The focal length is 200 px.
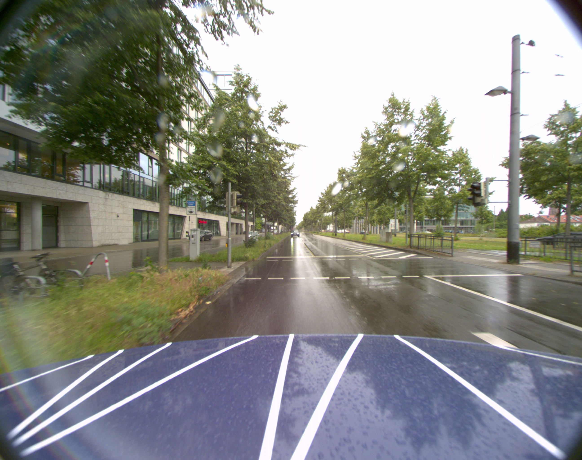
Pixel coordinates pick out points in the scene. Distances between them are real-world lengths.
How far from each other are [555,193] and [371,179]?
24.9 m

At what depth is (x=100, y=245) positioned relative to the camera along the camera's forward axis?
1729cm

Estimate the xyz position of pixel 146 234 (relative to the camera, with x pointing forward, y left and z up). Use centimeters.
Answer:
(2316, 1644, -25)

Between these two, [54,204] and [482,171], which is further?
[482,171]

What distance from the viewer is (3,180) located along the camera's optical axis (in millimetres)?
11501

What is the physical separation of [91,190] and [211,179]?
1798 centimetres

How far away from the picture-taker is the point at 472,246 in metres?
12.4

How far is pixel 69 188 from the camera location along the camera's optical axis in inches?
586

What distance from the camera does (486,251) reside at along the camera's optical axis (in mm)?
10333

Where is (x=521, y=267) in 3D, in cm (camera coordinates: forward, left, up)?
(668, -748, -116)

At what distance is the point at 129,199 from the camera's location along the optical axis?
20225mm

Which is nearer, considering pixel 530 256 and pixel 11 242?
pixel 530 256

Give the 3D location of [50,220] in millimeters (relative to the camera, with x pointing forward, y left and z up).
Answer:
(16570, 19594, 944)

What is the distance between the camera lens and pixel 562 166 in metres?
15.8

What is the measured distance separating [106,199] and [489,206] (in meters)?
50.8

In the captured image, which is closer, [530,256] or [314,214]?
[530,256]

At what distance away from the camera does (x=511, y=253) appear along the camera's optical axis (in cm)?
781

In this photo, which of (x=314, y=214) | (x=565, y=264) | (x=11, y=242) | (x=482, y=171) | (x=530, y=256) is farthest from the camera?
(x=314, y=214)

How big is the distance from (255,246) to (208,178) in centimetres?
986

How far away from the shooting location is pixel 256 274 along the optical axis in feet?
25.3

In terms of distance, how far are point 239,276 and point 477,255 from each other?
420 inches

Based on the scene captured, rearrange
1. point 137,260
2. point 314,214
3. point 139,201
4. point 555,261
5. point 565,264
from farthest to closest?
point 314,214, point 139,201, point 137,260, point 555,261, point 565,264

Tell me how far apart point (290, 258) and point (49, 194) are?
1690 cm
